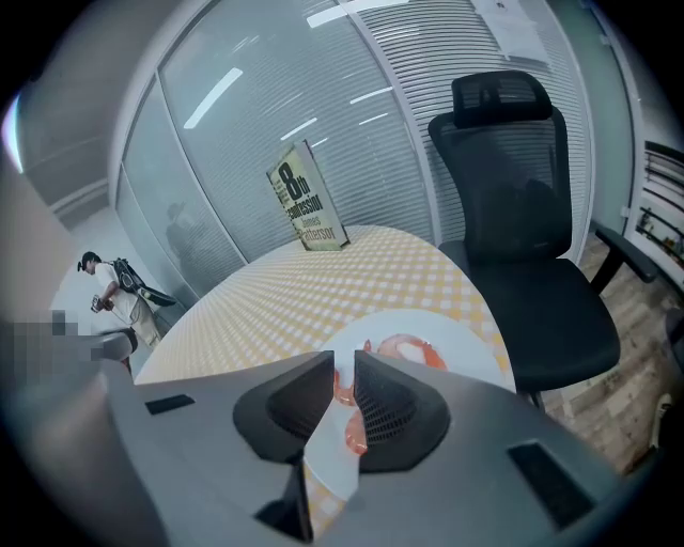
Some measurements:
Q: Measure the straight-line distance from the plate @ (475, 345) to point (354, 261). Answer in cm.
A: 23.6 cm
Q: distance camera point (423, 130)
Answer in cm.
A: 44.1 cm
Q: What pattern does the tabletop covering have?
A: It has a yellow and white checked pattern.
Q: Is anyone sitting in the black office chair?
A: No, it's empty.
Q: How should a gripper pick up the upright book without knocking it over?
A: Grip both covers gently, then lift straight up.
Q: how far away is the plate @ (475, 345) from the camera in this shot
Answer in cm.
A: 9.7 cm
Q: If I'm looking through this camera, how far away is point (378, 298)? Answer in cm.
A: 19.7 cm
